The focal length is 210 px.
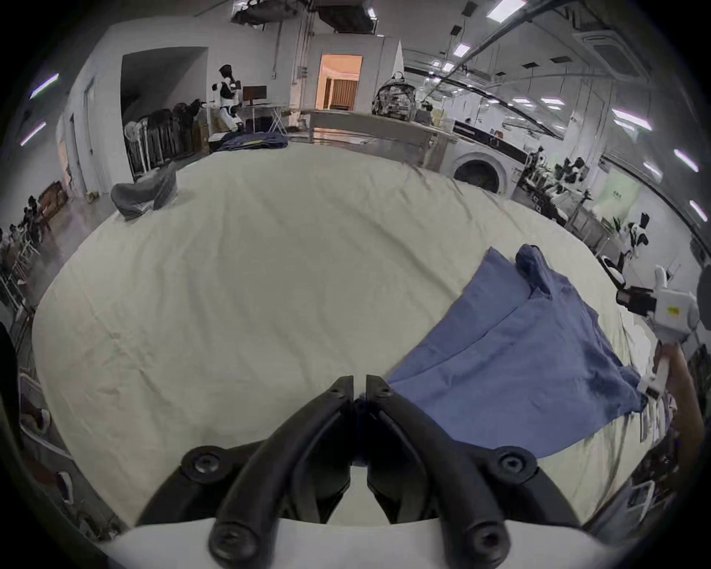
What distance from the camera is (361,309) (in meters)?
0.241

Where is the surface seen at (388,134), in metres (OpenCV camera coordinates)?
(0.194, -0.887, 1.031)

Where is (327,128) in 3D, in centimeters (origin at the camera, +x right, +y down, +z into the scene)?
(-17.6, -98.7, 108.8)

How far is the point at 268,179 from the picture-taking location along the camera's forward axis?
0.438 metres

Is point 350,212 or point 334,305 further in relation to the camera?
point 350,212

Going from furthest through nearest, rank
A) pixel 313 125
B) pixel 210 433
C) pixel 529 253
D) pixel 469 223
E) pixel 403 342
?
pixel 313 125
pixel 469 223
pixel 529 253
pixel 403 342
pixel 210 433

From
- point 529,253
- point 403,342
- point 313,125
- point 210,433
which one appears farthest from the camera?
point 313,125

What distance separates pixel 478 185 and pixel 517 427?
1.527 metres

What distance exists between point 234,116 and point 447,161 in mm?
3289

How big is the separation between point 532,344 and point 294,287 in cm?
35.3

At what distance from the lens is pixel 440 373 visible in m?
0.201

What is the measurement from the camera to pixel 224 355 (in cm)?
17.6

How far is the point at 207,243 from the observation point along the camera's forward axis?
26.7 cm

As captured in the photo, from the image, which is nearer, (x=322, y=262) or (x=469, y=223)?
(x=322, y=262)

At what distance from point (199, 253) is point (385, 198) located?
394 millimetres

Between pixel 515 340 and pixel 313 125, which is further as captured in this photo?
pixel 313 125

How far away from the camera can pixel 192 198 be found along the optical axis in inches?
13.72

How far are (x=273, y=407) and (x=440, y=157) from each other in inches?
59.11

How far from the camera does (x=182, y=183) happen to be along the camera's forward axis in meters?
0.396

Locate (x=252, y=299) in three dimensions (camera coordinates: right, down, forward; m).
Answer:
(-0.118, 0.017, 0.223)

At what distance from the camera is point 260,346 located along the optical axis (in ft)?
0.626

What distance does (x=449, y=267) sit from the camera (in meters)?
0.320

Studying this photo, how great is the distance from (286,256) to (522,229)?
68.4 centimetres
